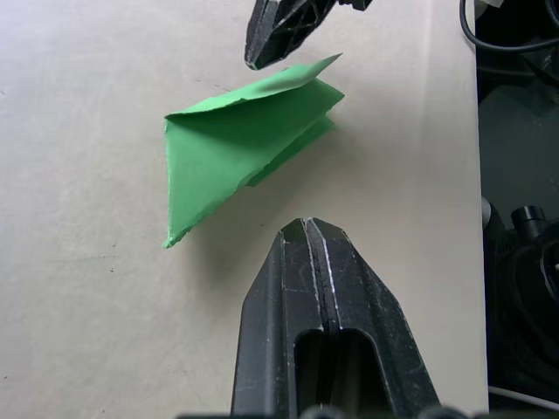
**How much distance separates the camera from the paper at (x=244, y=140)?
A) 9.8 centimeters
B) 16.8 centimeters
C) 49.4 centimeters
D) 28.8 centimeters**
B

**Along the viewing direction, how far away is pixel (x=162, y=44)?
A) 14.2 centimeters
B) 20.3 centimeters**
B

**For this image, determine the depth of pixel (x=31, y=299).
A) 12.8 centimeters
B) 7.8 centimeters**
A

